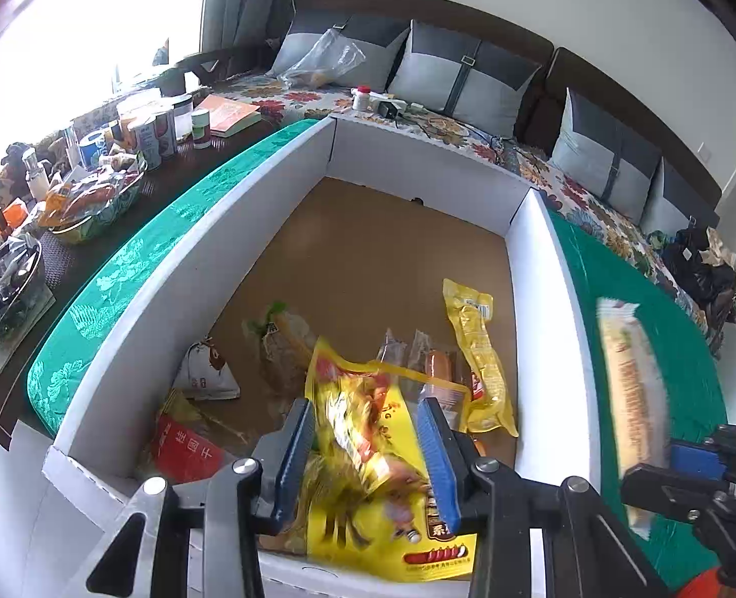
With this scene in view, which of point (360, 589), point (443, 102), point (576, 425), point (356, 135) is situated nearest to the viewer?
point (360, 589)

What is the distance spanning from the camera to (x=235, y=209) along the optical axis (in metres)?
0.23

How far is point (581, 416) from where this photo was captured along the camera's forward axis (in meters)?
0.17

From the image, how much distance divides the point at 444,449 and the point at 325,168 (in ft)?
1.42

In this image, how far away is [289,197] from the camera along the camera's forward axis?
0.35 metres

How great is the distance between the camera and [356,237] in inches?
14.43

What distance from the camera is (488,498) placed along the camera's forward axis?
62 mm

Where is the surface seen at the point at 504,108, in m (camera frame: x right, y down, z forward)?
(0.556, -0.800, 1.022)

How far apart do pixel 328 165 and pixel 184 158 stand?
0.41 m

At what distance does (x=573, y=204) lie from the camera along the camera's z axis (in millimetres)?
853

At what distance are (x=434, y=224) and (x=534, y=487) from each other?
0.39m

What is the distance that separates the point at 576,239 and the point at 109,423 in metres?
0.74

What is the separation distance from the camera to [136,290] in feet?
0.88

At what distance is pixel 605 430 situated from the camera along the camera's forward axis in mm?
269

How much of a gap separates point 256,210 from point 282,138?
0.35 metres

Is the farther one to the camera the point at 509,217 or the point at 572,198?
the point at 572,198

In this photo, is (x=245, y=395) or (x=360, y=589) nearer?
(x=360, y=589)

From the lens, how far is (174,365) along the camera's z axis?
19.6cm

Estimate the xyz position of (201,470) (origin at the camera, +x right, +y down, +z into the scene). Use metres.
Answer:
(-0.095, 0.096, 0.139)

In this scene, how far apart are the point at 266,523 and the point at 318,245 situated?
0.31 metres

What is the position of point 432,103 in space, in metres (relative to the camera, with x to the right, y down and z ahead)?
(0.265, -0.808, 1.080)

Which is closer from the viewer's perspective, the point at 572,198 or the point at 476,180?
the point at 476,180

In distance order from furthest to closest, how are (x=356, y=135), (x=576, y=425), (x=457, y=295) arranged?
(x=356, y=135), (x=457, y=295), (x=576, y=425)
